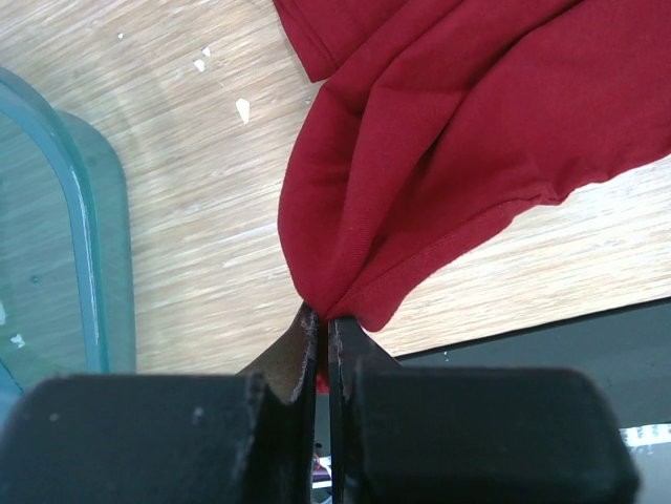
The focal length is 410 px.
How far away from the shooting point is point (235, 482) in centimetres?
2.9

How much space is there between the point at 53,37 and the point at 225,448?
1.205ft

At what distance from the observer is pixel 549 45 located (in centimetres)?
22.1

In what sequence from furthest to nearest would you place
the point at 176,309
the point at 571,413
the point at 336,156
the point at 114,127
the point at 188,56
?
the point at 176,309 → the point at 114,127 → the point at 188,56 → the point at 336,156 → the point at 571,413

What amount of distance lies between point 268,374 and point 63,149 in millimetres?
224

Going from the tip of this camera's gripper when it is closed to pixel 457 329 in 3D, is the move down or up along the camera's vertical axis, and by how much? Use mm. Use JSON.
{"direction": "down", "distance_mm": 41}

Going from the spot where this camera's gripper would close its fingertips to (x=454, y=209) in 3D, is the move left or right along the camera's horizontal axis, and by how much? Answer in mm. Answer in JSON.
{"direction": "right", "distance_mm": 64}

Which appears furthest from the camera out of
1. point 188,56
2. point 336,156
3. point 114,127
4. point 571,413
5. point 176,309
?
point 176,309

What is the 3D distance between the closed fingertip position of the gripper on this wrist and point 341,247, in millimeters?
27

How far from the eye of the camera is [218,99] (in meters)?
0.290

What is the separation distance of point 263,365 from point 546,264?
269 millimetres

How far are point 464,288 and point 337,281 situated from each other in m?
0.190

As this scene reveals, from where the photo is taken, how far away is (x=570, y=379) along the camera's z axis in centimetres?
3.4

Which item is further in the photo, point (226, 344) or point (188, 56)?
point (226, 344)

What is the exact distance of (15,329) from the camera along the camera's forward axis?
15.66 inches

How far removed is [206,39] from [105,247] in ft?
0.531

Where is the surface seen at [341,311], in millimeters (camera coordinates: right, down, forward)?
(2, 18, 132)

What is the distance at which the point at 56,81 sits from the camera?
30.3 cm

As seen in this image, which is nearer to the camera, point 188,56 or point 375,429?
point 375,429

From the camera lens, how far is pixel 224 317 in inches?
14.01

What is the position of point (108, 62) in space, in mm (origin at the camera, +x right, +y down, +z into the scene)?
(-164, -137, 292)

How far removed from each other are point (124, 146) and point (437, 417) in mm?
343

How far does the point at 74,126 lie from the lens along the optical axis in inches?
11.28

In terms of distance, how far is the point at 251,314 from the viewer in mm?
350

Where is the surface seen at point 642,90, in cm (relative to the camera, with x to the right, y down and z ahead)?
(16.9, -9.0, 22.4)

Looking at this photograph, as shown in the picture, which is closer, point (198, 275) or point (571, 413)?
point (571, 413)

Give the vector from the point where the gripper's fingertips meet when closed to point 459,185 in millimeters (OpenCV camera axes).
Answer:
(70, -55, 73)
